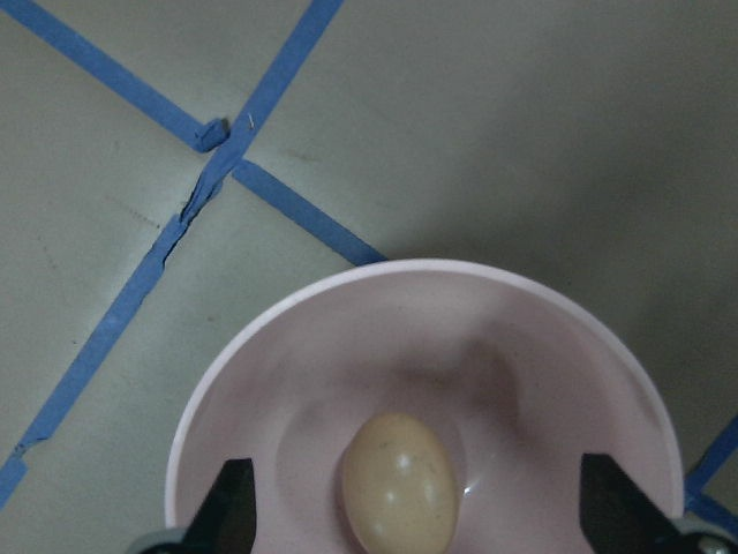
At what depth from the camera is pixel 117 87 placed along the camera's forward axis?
0.679ft

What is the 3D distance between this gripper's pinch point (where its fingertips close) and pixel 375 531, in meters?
0.041

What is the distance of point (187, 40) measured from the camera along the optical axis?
0.204 m

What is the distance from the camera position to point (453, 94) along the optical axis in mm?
205

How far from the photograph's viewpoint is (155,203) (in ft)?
0.698

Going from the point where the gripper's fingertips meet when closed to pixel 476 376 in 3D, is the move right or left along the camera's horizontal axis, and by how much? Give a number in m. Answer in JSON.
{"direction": "right", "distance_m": 0.029}

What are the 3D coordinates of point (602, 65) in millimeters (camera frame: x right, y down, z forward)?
(87, -80, 203)

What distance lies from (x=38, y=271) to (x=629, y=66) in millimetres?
247

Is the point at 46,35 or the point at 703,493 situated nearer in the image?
the point at 46,35

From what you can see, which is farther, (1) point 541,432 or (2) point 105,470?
(2) point 105,470

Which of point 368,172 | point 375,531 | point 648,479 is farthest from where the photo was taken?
point 368,172

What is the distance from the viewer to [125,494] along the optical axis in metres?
0.228

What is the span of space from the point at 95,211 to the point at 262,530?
139mm

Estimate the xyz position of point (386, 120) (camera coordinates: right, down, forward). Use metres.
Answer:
(0.005, -0.060, 0.207)

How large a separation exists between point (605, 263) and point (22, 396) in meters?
0.247

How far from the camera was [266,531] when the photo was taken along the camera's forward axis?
0.643 ft

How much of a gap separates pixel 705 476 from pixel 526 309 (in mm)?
128

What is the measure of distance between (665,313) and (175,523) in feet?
0.639

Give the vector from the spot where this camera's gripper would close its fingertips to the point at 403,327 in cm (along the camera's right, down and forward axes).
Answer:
(-0.1, -3.9, 4.7)

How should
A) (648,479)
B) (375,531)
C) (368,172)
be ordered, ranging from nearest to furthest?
(648,479)
(375,531)
(368,172)

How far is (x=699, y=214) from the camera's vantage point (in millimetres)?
210

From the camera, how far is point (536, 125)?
0.677ft

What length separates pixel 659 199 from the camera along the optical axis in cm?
20.9

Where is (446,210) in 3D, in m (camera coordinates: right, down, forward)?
(0.029, -0.026, 0.211)

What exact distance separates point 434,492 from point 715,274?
141 millimetres

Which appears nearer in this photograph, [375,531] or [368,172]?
[375,531]

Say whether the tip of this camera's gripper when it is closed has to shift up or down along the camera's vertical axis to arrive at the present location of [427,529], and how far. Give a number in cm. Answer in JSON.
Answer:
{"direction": "down", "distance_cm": 2.9}
